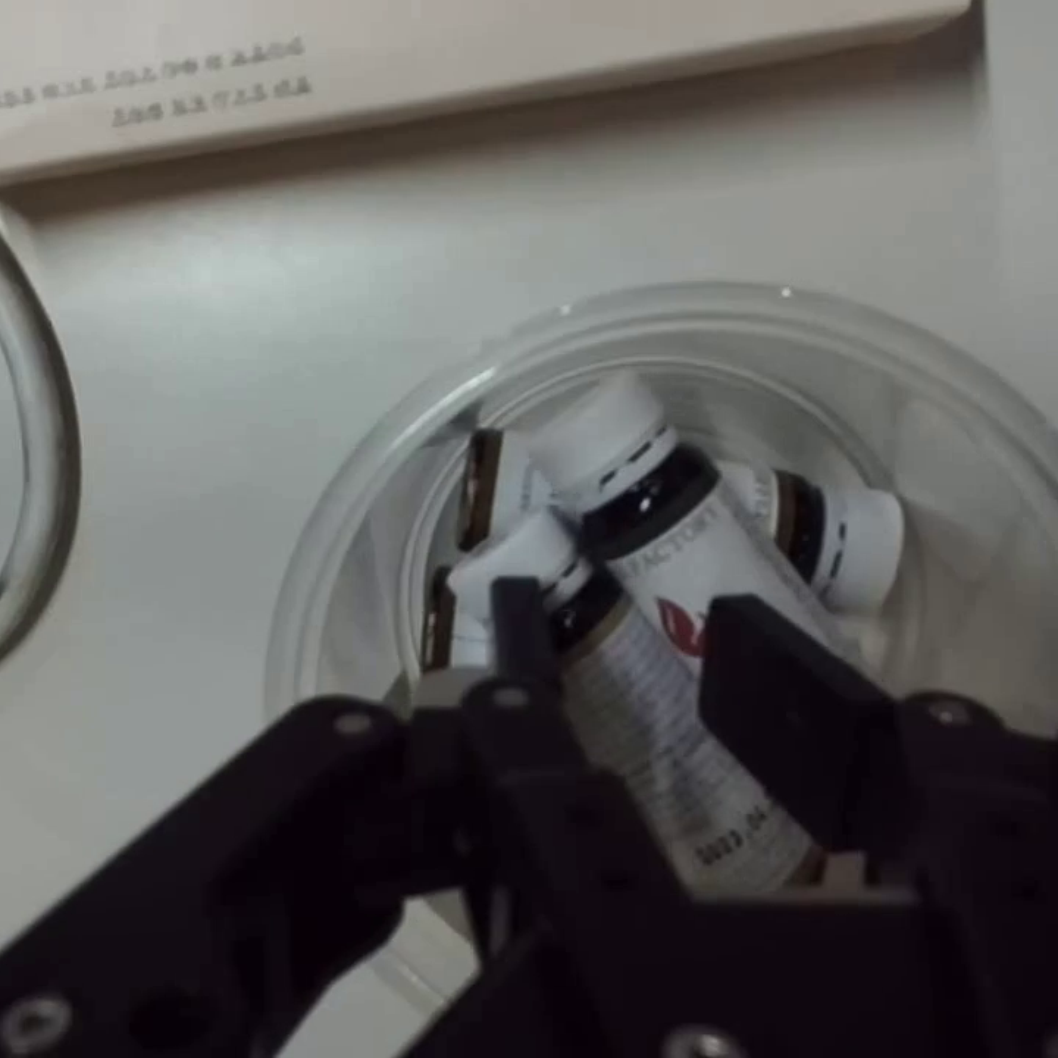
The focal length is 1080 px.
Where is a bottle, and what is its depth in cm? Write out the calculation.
Location: (666, 526)
Opposite edges: (630, 594), (744, 507)
Size in pixels = sqrt((744 - 630)^2 + (594 - 507)^2) = 143 px
True size: about 2.4 cm
Distance = focal length * true size / size in pixels = 1080 * 2.4 / 143 = 18.1 cm
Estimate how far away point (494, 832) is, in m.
0.11
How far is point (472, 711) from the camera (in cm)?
12.5
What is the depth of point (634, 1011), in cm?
7.2
